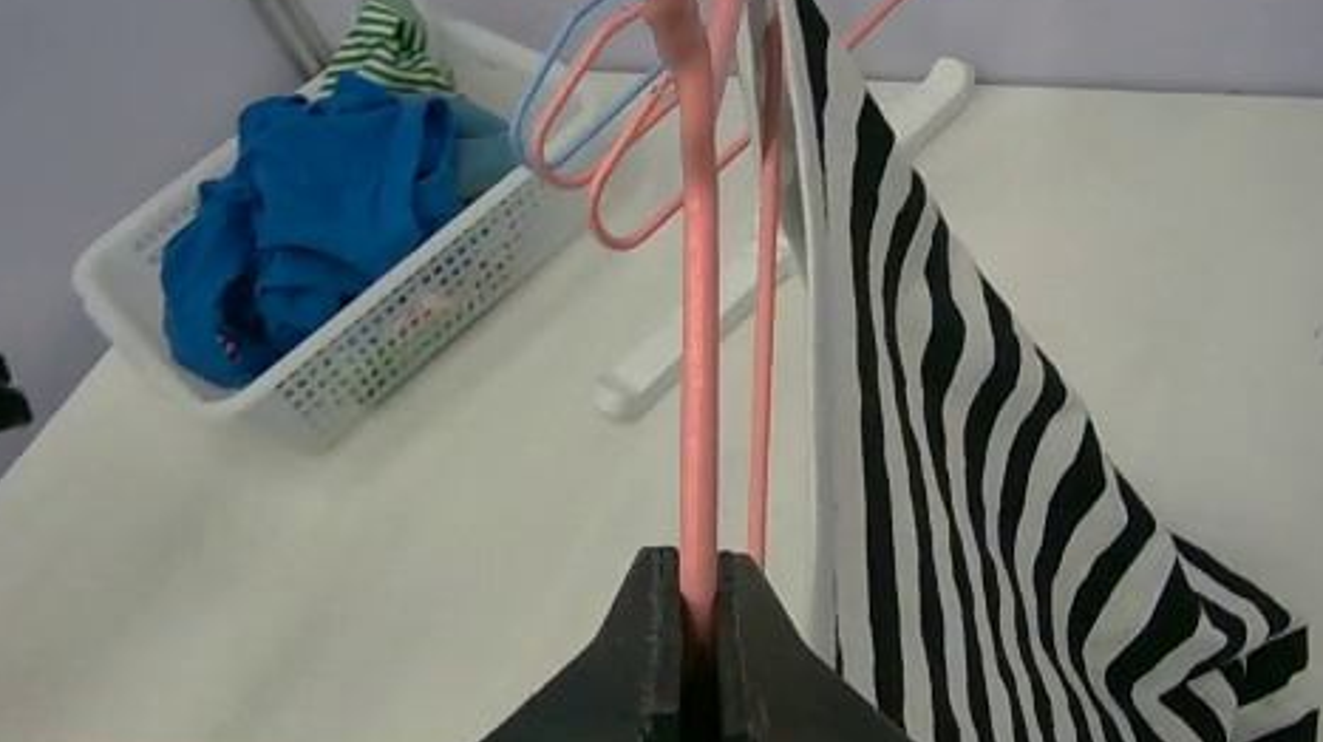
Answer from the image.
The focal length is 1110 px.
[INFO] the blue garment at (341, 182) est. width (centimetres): 13.3
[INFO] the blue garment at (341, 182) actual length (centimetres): 23.1
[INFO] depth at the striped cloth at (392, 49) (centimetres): 82.0
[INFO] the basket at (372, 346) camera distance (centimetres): 73.2
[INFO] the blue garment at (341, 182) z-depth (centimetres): 73.1
